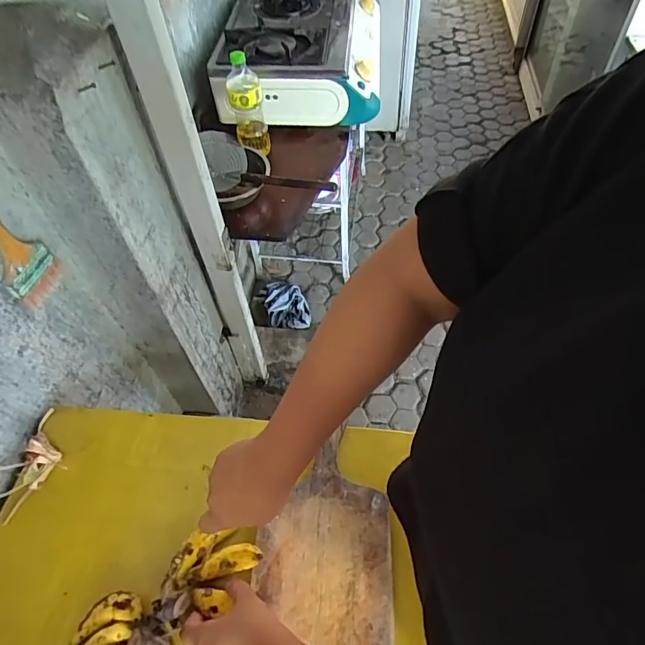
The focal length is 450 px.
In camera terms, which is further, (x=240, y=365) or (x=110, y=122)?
(x=240, y=365)

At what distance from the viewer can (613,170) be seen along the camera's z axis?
209 mm

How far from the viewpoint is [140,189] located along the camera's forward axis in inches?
31.06

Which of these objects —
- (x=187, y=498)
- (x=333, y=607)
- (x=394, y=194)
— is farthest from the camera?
(x=394, y=194)

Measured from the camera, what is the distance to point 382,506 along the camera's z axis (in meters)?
0.59

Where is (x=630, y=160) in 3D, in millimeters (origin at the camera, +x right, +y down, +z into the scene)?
(143, -75, 202)

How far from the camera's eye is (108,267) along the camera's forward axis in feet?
2.63

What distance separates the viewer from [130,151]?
74.0 cm

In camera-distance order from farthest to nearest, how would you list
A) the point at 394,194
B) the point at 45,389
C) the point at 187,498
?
the point at 394,194, the point at 45,389, the point at 187,498

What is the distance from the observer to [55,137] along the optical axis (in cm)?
59.1

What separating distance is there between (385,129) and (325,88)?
1553 millimetres

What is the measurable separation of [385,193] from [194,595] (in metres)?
2.10

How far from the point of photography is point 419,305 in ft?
1.20

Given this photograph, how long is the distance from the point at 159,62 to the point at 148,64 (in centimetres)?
2.0

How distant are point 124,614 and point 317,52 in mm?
1260

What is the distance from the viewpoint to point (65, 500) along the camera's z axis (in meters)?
0.64

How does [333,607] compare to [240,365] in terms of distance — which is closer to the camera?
[333,607]

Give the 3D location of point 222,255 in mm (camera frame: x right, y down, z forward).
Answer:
(-226, -154, 1027)

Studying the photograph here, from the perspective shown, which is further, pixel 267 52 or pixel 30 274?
pixel 267 52

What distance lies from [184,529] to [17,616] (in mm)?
210

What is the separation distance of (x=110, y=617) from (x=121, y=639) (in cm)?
2.9

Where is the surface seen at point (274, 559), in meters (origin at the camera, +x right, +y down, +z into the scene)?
(-0.058, 0.291, 0.566)

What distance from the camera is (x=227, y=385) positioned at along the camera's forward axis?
1.37m
